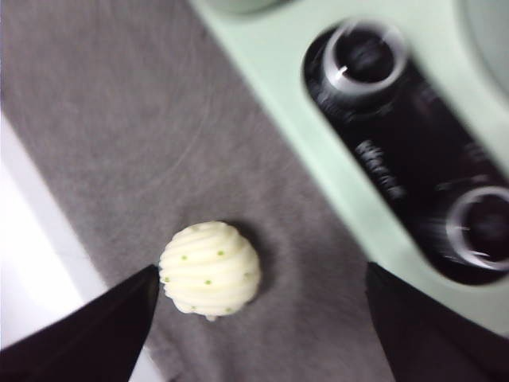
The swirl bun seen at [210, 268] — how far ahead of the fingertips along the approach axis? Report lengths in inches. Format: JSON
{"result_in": 2.3}

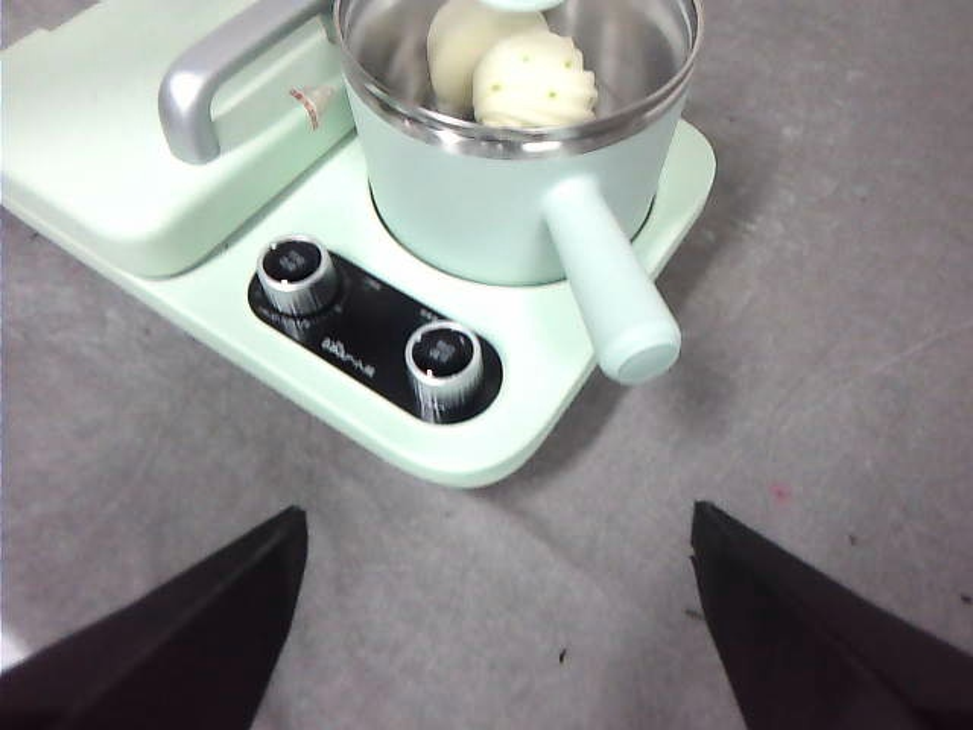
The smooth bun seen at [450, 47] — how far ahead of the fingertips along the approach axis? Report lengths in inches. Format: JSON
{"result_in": 10.1}

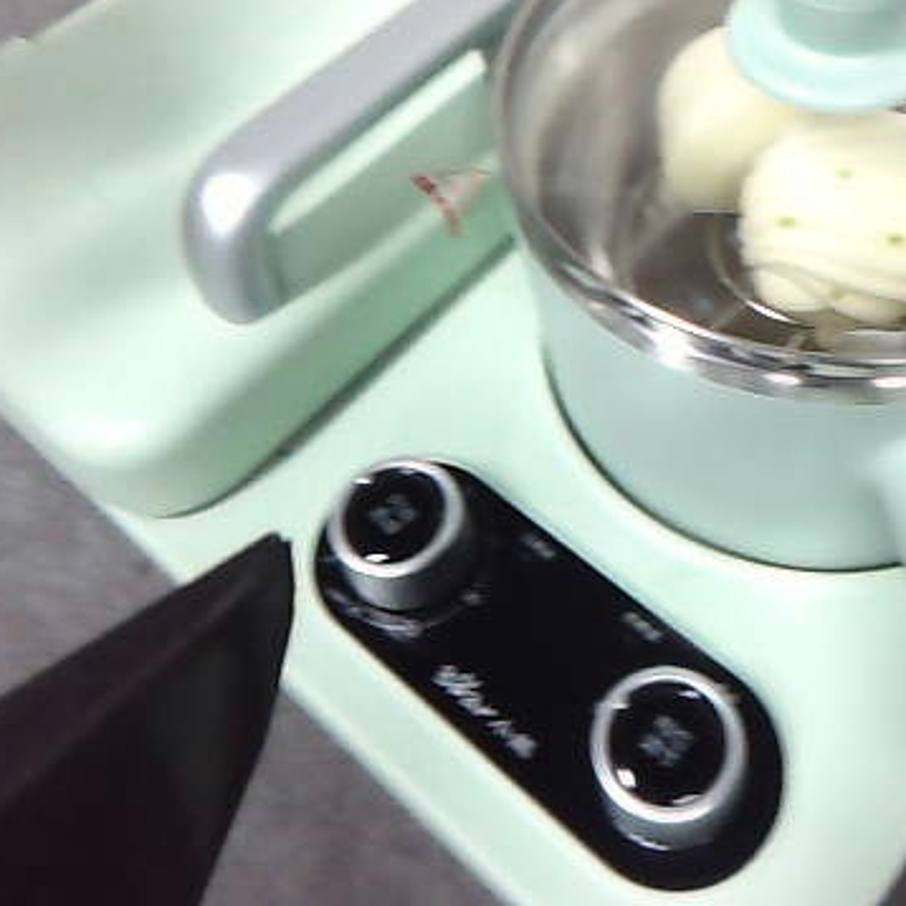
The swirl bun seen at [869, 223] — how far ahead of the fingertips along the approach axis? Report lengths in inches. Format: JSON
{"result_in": 5.6}

